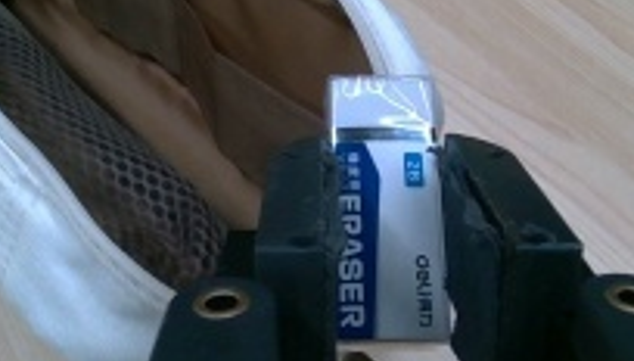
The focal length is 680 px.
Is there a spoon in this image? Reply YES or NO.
NO
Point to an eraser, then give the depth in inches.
(386, 222), 3.9 inches
